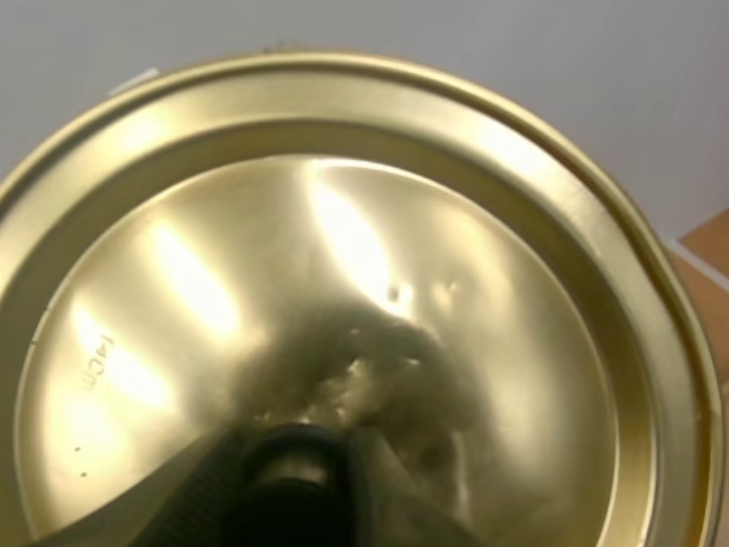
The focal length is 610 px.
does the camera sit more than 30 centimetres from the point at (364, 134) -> no
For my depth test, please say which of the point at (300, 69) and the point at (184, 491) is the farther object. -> the point at (300, 69)
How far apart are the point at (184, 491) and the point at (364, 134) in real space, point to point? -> roughly 8.9 centimetres
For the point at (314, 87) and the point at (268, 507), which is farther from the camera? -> the point at (314, 87)
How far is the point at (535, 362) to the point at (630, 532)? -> roughly 4.7 centimetres
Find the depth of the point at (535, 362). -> roughly 14.5 centimetres
